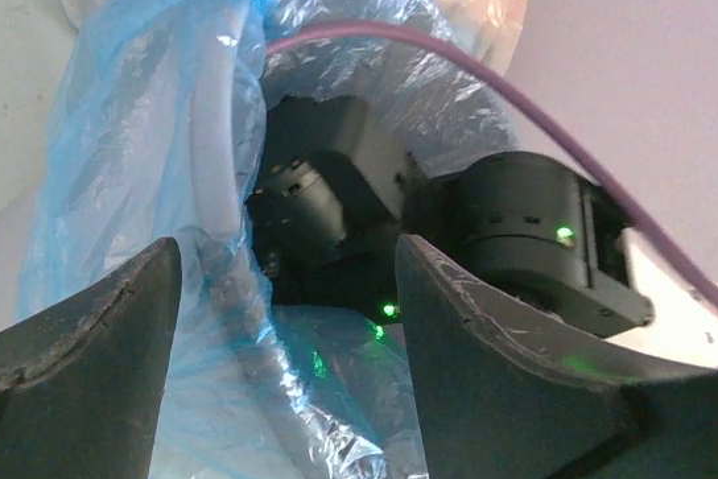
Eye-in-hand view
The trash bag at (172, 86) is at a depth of 161 millimetres.
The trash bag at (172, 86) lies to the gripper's left.
